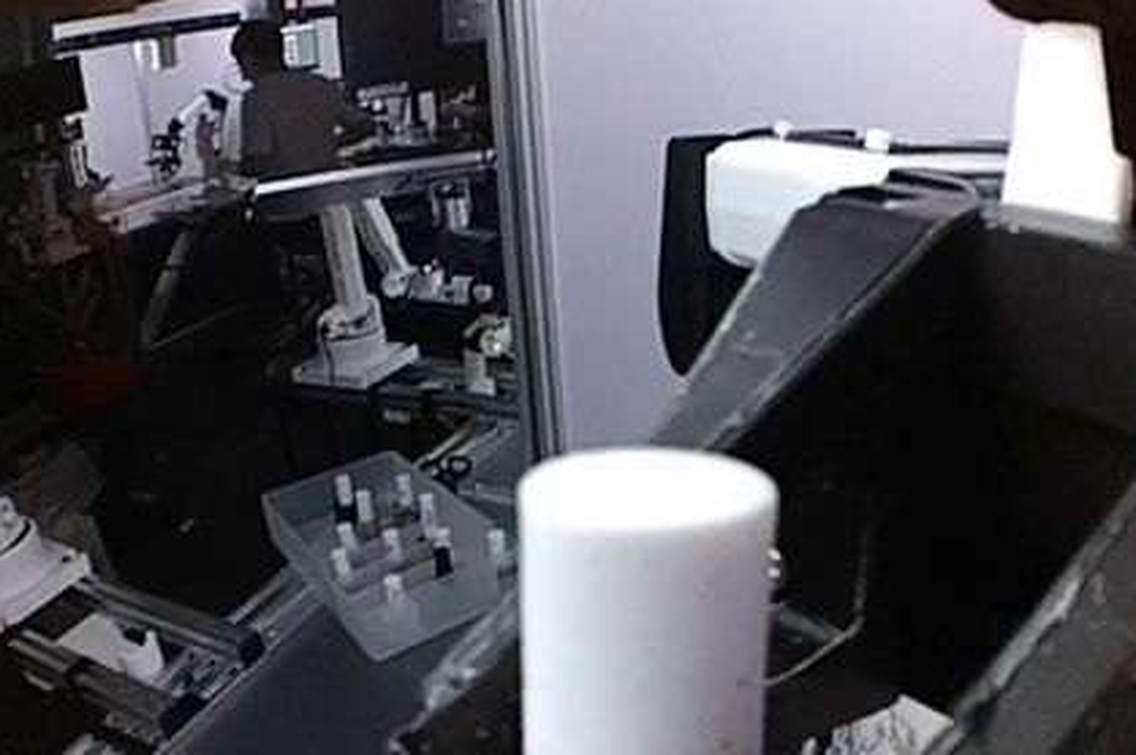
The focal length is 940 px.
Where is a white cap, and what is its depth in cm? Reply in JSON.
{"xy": [645, 541], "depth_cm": 5.0}
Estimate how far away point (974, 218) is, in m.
0.10
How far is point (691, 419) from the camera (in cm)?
8.9
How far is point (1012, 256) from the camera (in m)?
0.10
